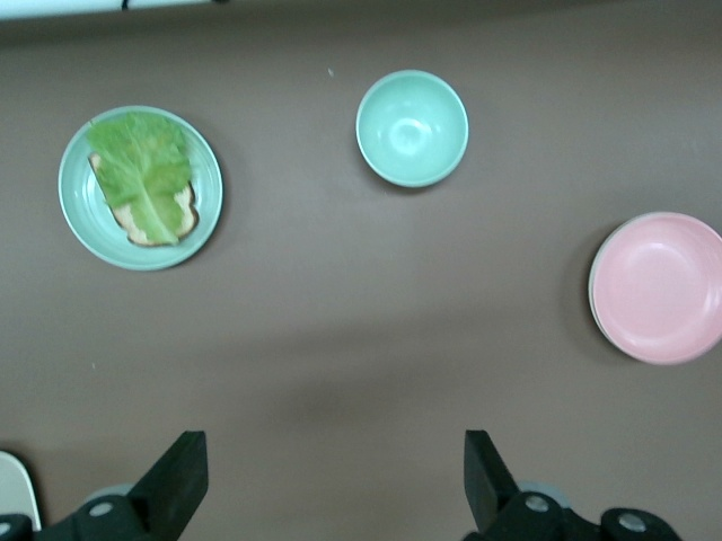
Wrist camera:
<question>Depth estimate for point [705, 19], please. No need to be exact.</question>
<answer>~57 centimetres</answer>
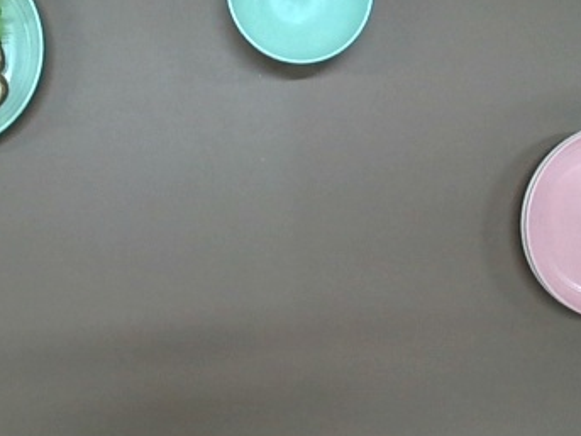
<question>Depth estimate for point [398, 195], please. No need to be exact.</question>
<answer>~67 centimetres</answer>
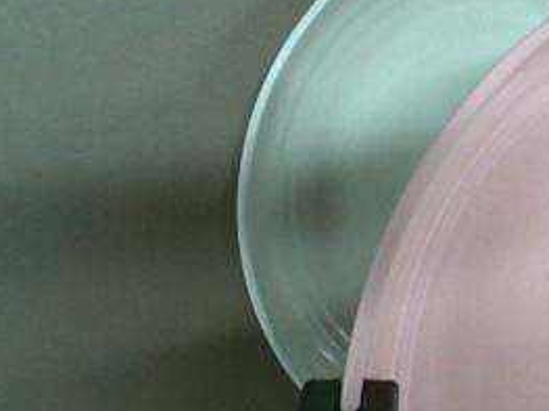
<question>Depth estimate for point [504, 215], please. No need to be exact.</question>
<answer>~15 centimetres</answer>
